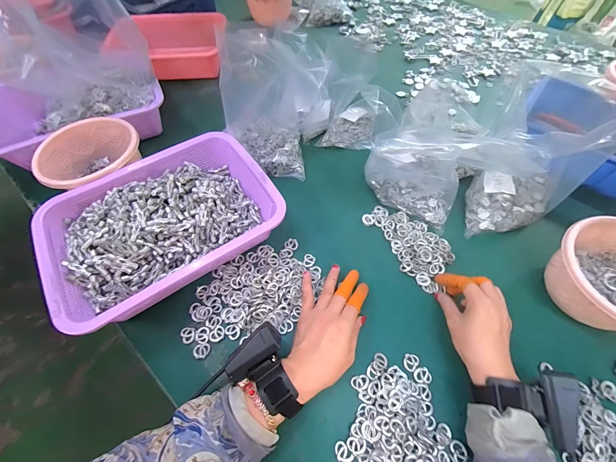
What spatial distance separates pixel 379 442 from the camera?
31.5 centimetres

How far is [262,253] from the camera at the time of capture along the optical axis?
438 millimetres

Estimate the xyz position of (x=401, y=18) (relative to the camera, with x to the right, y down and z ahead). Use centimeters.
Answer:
(26.9, -60.7, 80.3)

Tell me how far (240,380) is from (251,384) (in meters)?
0.017

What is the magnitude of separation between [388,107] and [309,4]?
0.551 metres

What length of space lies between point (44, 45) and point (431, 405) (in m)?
0.709

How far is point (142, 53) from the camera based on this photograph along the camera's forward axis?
0.467 meters

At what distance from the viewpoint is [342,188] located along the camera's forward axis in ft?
1.691

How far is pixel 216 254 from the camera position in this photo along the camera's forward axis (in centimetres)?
35.4

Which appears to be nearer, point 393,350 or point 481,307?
point 481,307

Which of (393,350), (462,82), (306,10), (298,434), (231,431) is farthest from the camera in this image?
(306,10)

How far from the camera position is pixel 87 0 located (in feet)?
2.462

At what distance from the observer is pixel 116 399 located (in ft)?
3.257

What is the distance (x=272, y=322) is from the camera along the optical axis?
38.2 cm

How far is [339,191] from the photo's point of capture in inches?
20.09

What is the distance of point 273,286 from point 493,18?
0.961 m

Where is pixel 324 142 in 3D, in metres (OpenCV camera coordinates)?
(0.033, -0.175, 0.556)

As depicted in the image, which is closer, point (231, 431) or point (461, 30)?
point (231, 431)

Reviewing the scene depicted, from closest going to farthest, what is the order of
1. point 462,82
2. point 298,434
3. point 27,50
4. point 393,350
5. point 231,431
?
point 231,431
point 298,434
point 393,350
point 27,50
point 462,82

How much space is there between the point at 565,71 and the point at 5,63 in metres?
1.086

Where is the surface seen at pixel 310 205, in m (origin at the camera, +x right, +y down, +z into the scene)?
(0.005, -0.045, 0.492)

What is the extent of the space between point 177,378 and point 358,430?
232 millimetres
